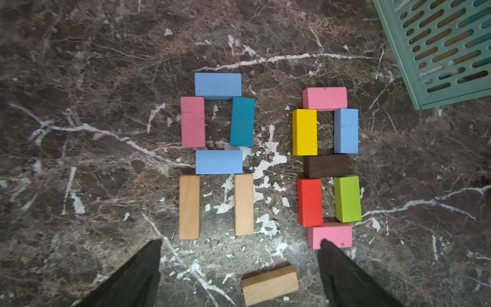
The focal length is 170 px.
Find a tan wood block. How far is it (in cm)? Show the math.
Location: (188, 180)
Opposite edges: (179, 207), (199, 207)
Size in pixels = 199 - 179 = 20 px
True size ≈ 2.5 cm
Depth = focal length × true size / size in pixels = 170 × 2.5 / 20 = 21.2 cm
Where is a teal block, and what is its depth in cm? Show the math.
Location: (243, 105)
Opposite edges: (231, 121), (253, 122)
Size in pixels = √((253 - 231)² + (122 - 121)²) = 22 px
True size ≈ 3.0 cm
Depth = focal length × true size / size in pixels = 170 × 3.0 / 22 = 23.2 cm
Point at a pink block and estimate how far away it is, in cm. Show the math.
Location: (321, 98)
Opposite edges: (303, 99), (347, 98)
Size in pixels = √((347 - 303)² + (99 - 98)²) = 44 px
True size ≈ 6.4 cm
Depth = focal length × true size / size in pixels = 170 × 6.4 / 44 = 24.7 cm
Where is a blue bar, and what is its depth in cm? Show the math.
Location: (213, 161)
Opposite edges: (195, 162), (242, 162)
Size in pixels = 242 - 195 = 47 px
True size ≈ 6.0 cm
Depth = focal length × true size / size in pixels = 170 × 6.0 / 47 = 21.7 cm
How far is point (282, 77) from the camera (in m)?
0.251
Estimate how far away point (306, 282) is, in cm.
25.0
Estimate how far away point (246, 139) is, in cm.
22.8
